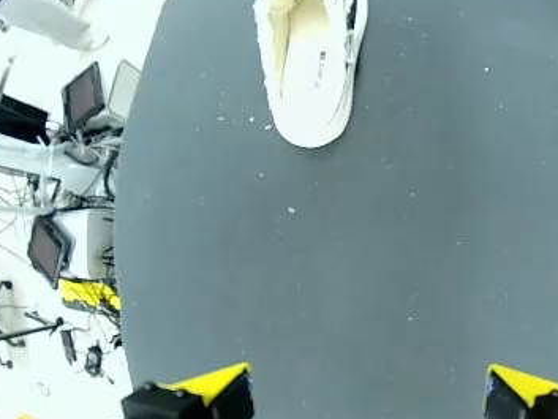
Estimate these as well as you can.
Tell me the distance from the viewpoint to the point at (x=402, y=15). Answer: 33.5 cm.
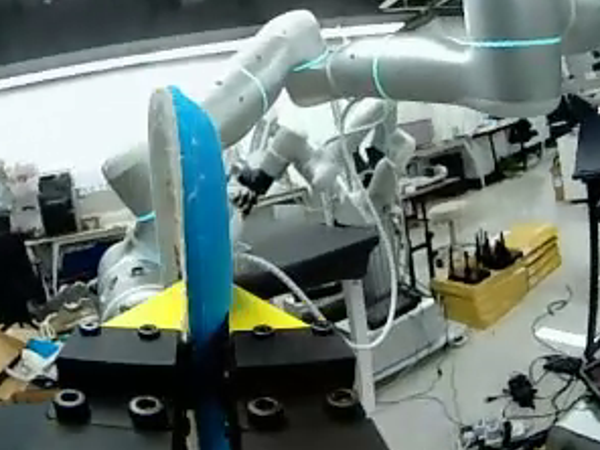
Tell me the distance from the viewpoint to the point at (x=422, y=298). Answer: 191.7 cm.
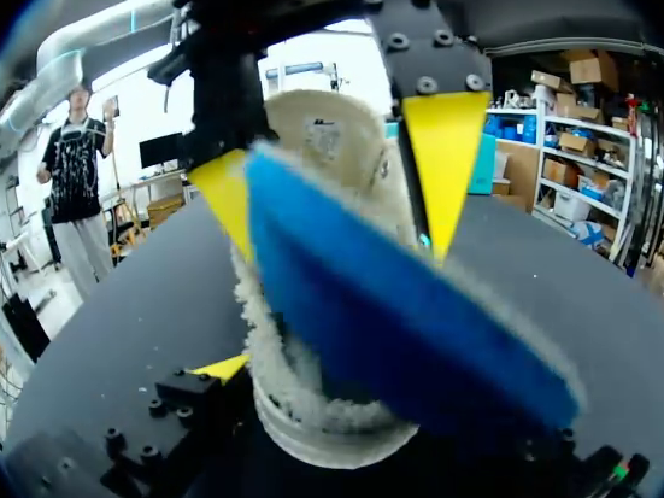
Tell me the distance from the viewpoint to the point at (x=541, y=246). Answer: 24.8 cm.
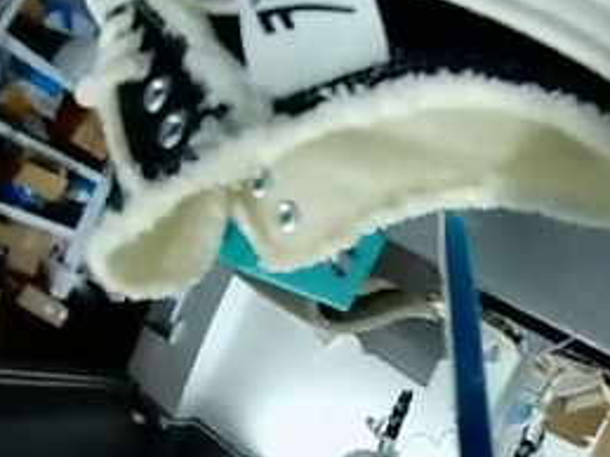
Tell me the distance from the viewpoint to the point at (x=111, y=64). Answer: 15.5 cm.
